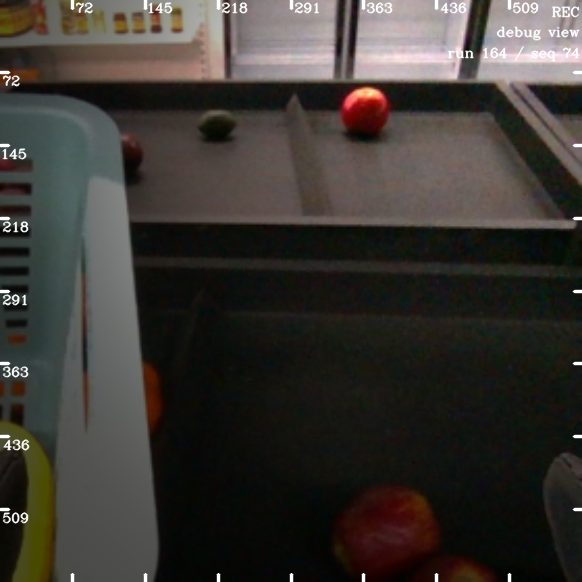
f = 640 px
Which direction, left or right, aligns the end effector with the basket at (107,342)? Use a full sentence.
To reach the basket at (107,342), the hand has to go left.
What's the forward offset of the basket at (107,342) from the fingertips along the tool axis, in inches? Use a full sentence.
Depth-wise, along the approach, the basket at (107,342) lies in front of the fingers by 4.9 in.
